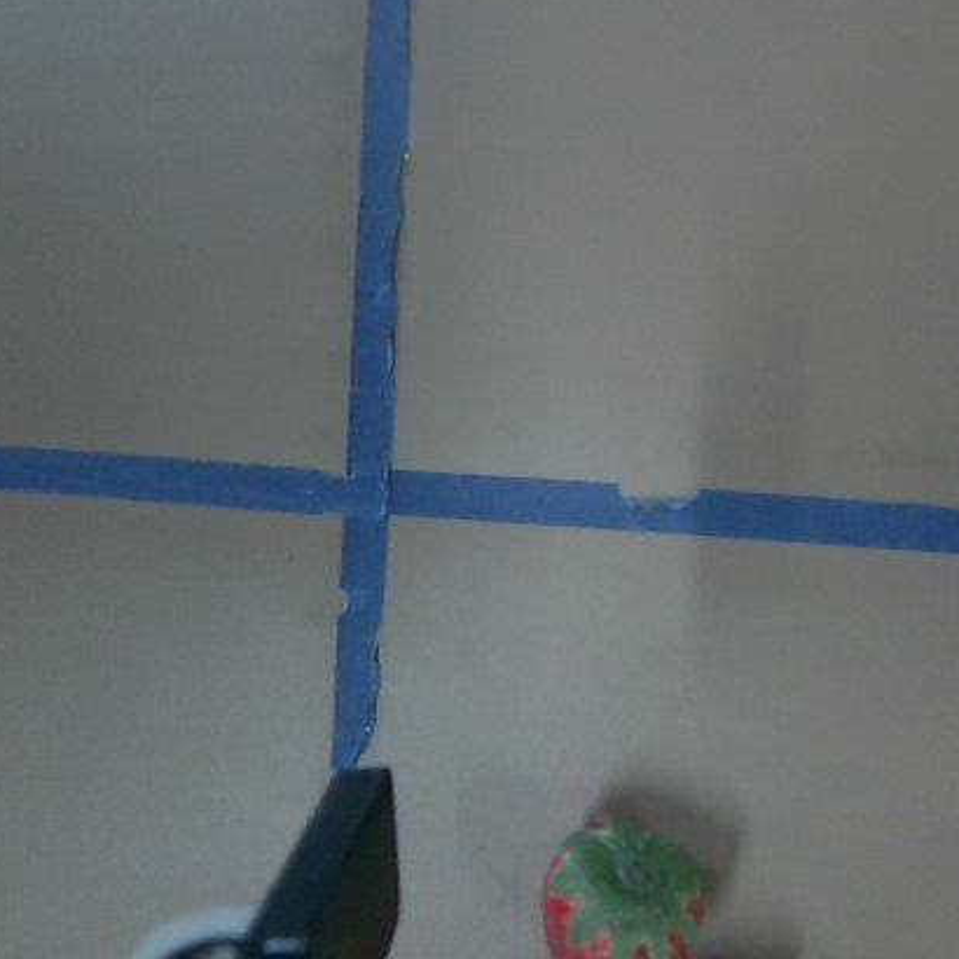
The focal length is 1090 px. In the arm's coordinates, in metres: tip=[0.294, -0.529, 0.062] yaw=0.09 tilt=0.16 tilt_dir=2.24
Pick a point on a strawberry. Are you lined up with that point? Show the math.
Strawberry: at (625, 899)
Going straight down, the gripper lands at: (715, 687)
Gap right in the image ≈ -0.017 m
Gap up in the image ≈ -0.035 m
Image right, in the arm's axes = (cos(yaw), sin(yaw)) = (cos(0.09), sin(0.09)) = (0.996, 0.090)
Image up, in the arm's axes = (-sin(yaw), cos(yaw)) = (-0.090, 0.996)
Move = gap right × image right + gap up × image up = -0.017 × (0.996, 0.090) + (-0.035) × (-0.090, 0.996) = (-0.014, -0.036) m
Target = tip + move = (0.294, -0.529) + (-0.014, -0.036) = (0.280, -0.565) m
Distance to move = √((-0.014)² + (-0.036)²) = 0.039 m
Lined up (within 0.02 m)? 0.039 ≥ 0.02, so no
